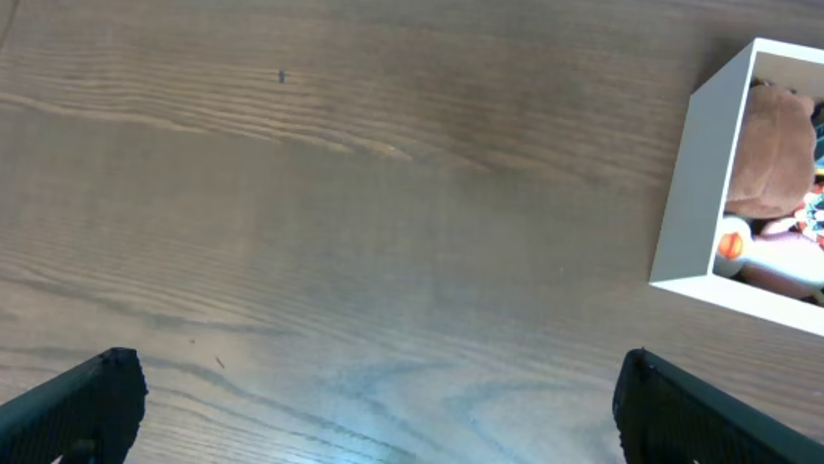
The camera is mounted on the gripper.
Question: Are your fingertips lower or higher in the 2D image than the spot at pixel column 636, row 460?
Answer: Higher.

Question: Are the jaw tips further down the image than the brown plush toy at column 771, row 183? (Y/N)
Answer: Y.

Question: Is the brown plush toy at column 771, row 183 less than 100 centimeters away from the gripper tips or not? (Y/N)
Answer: Y.

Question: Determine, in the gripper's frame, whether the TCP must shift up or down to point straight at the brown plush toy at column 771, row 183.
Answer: Down.

